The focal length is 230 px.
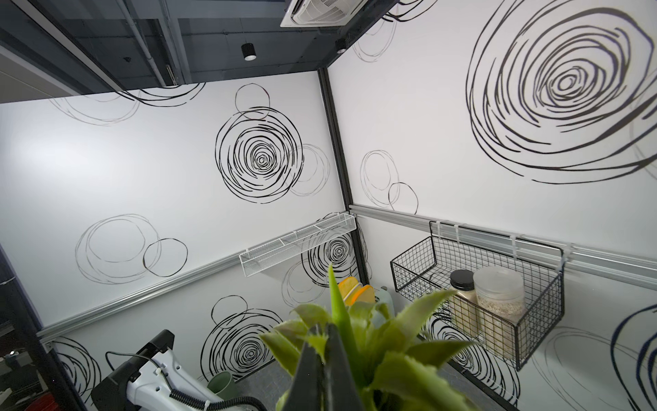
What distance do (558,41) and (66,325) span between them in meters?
1.225

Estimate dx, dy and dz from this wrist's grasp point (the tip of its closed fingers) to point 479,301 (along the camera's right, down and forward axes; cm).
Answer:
(26.2, 10.0, 28.6)

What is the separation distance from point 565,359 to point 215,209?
37.34 inches

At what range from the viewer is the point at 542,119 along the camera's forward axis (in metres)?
0.376

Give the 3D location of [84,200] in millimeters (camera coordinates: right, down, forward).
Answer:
(-662, -11, 637)

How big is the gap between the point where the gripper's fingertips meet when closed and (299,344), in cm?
1.1

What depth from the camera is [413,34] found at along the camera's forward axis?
53.4 cm

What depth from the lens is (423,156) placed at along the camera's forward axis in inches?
23.67

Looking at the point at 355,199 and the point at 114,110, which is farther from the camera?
the point at 355,199

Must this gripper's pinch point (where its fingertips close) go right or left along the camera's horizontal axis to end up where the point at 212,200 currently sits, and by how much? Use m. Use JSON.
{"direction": "left", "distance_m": 0.371}

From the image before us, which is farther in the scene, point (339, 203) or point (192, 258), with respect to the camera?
point (339, 203)

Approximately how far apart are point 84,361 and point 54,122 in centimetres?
63.5

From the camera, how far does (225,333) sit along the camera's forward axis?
0.840 meters

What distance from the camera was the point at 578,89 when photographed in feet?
1.093

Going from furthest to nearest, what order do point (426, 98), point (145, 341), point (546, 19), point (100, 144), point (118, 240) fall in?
1. point (145, 341)
2. point (118, 240)
3. point (100, 144)
4. point (426, 98)
5. point (546, 19)

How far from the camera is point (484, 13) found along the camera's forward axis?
1.333 ft

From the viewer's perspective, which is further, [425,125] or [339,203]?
[339,203]

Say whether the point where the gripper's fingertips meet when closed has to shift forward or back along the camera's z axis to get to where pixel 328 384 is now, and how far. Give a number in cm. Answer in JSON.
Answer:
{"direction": "back", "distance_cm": 3.1}

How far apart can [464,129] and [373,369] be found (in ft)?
1.753

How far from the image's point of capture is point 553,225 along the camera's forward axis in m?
0.401

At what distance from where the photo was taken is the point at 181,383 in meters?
0.351

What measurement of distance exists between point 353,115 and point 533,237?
1.945ft

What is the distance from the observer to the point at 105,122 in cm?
63.9

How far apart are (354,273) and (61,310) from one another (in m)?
0.977

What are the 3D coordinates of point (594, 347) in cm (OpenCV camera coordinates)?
(48.7, 23.9, 40.9)

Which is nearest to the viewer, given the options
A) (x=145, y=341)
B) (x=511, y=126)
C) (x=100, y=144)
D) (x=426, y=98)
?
(x=511, y=126)

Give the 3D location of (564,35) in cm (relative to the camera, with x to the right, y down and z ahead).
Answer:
(35.1, -22.7, 33.1)
